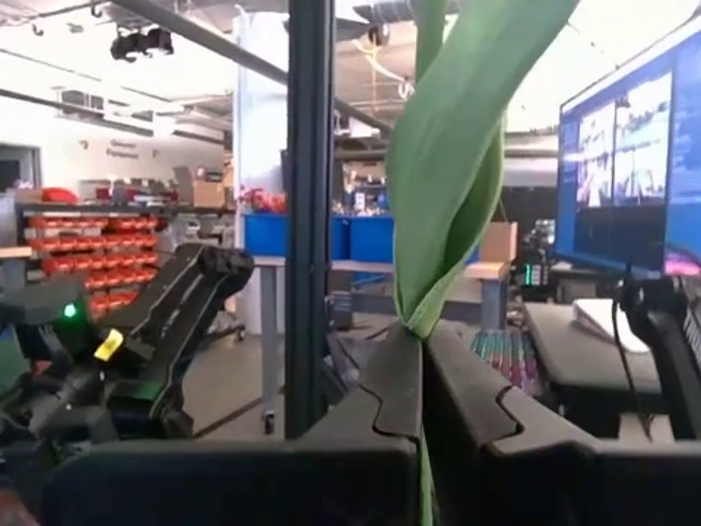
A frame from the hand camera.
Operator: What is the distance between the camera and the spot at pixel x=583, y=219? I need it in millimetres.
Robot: 1006 millimetres
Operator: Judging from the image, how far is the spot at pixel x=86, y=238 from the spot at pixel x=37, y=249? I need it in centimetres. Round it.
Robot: 32 centimetres
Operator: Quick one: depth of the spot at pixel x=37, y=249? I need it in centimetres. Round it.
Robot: 254 centimetres
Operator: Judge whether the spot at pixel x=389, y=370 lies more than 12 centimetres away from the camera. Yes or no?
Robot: no
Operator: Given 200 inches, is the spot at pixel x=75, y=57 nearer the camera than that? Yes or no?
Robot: yes
